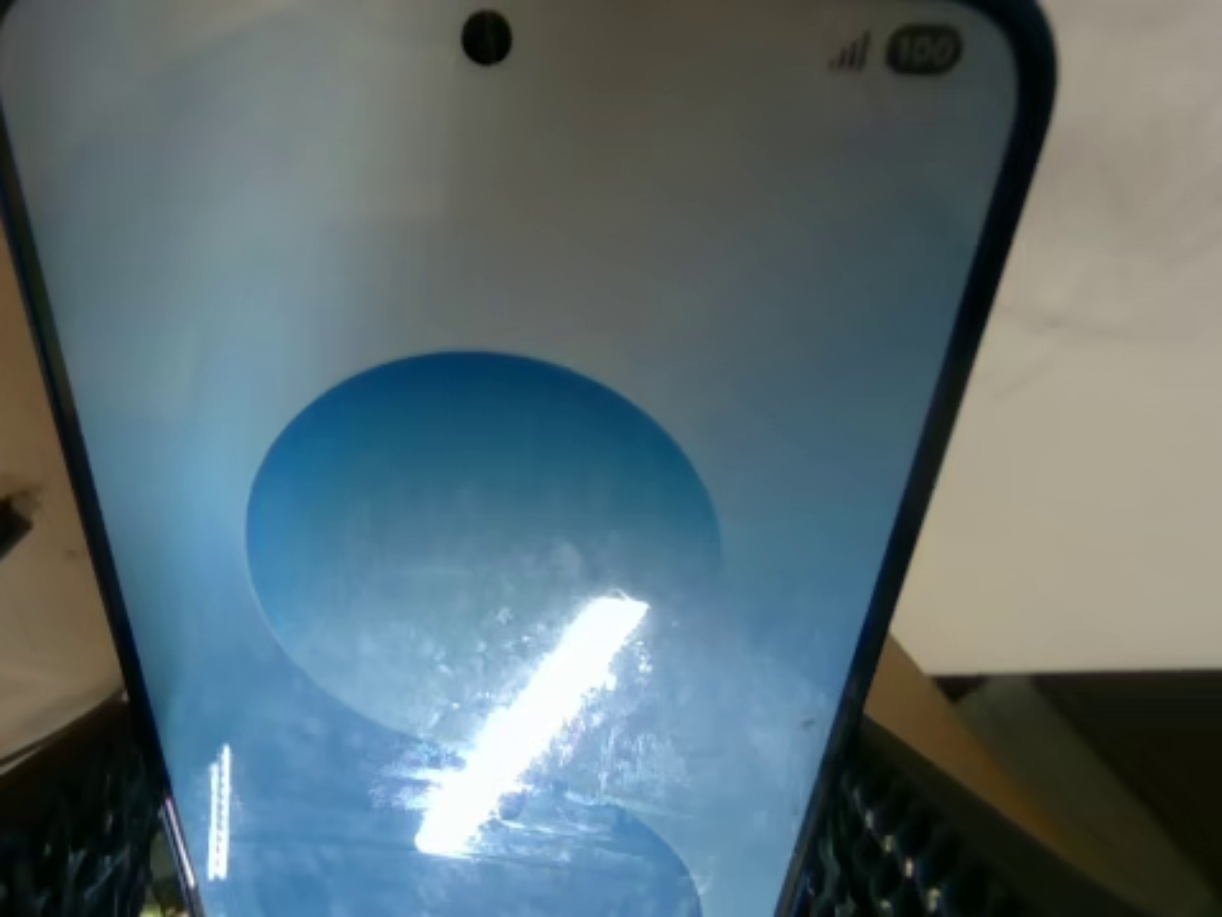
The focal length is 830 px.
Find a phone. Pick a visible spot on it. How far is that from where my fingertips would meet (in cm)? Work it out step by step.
Where the fingertips would meet: at (487, 752), depth: about 9.5 cm
Phone: at (507, 278), depth: about 6.6 cm
Forward = object depth - fingertip depth = 6.6 - 9.5 = -2.9 cm
Right of the fingertips: about 0.2 cm
Down from the fingertips: about -4.8 cm
Straight-line distance = sqrt(forward^2 + right^2 + down^2) = sqrt((-2.9)^2 + 0.2^2 + (-4.8)^2) = 5.6 cm
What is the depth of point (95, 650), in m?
0.416
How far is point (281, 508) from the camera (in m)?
0.076
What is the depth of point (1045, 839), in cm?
85.2
